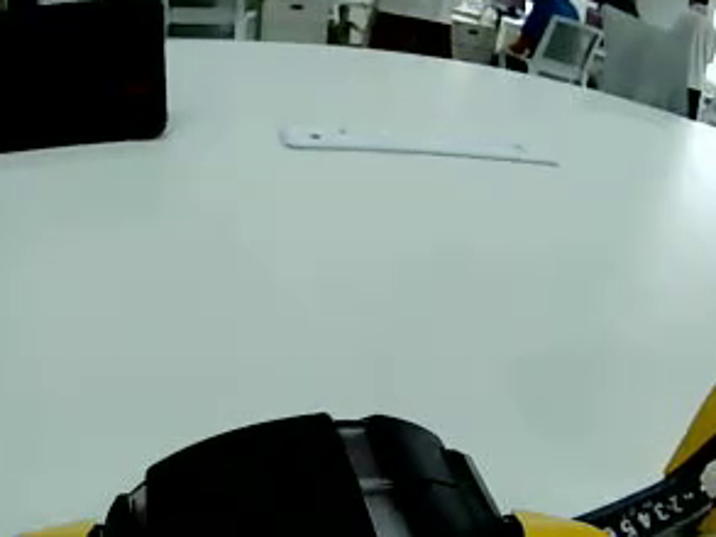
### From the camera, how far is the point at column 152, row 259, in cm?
I'd estimate 26.0 centimeters.

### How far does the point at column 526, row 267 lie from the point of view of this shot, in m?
Estimated at 0.314 meters.

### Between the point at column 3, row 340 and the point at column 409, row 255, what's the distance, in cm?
Around 22.2 centimeters.

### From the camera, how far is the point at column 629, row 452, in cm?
Depth: 19.6 centimeters.

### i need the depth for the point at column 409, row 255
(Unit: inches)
Roughly 11.9 inches.

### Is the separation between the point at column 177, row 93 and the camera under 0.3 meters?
nope

